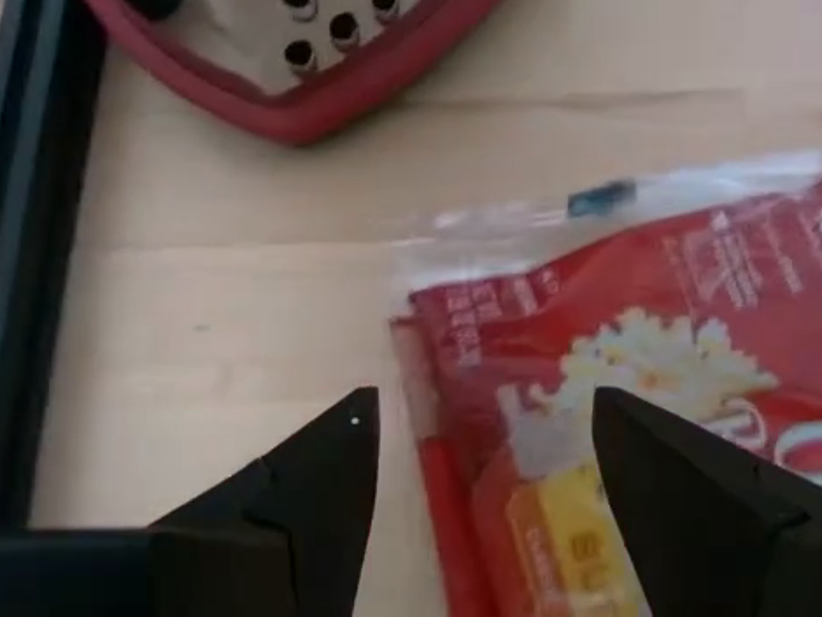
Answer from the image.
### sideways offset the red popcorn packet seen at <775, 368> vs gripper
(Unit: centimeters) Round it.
7 centimeters to the right

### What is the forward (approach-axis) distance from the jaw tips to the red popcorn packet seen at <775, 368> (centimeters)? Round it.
2 centimeters

